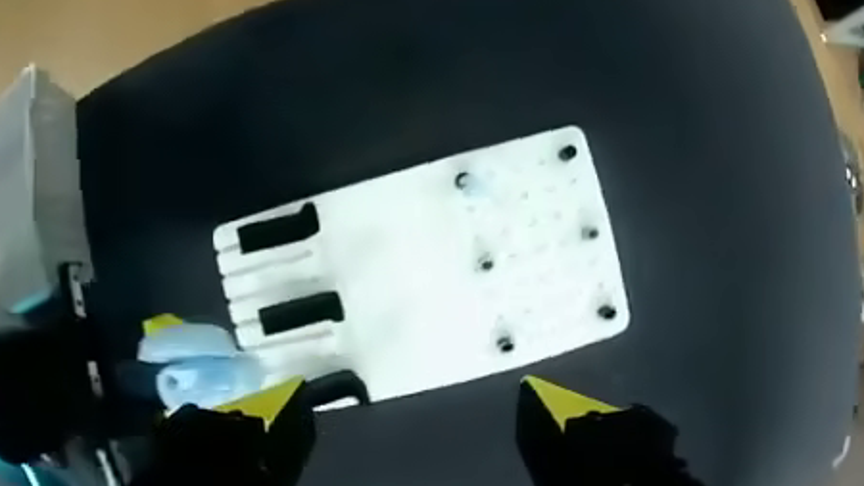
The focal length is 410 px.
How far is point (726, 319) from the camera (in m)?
0.29
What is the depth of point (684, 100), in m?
0.29
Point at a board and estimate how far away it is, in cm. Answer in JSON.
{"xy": [421, 264], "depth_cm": 28.8}
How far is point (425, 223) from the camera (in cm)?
28.9
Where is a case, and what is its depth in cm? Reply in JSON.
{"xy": [198, 365], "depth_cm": 15.2}
